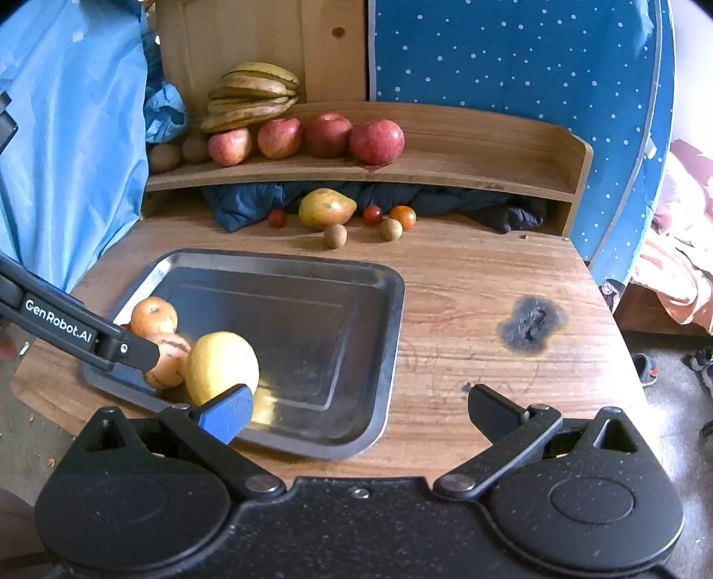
Q: Find the depth of the spot at <227, 56>.
A. 4.8 inches
B. 8.5 inches
C. 26.9 inches
D. 15.1 inches
A: D
Q: Which is the closer of the two, the spot at <239, 324> or the spot at <219, 263>?
A. the spot at <219, 263>
B. the spot at <239, 324>
A: B
Q: Next: the spot at <518, 224> or the spot at <257, 293>, which is closer to the camera?
A. the spot at <518, 224>
B. the spot at <257, 293>
A: B
Q: how far away is the spot at <292, 360> from the camera in this shot
A. 10.8 inches
B. 44.4 inches
C. 90.0 inches
D. 21.9 inches
A: A
Q: How far off is the spot at <391, 97> from whoever took this picture?
A. 27.8 inches
B. 16.3 inches
A: B
